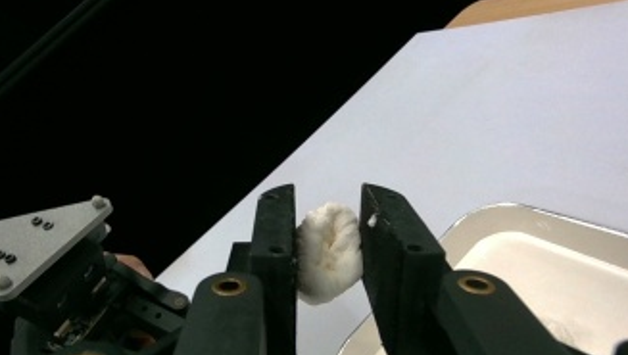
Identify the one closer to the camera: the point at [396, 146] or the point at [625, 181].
the point at [625, 181]
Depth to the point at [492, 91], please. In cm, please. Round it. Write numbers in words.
thirty-eight centimetres
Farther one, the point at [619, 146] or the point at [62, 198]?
the point at [62, 198]
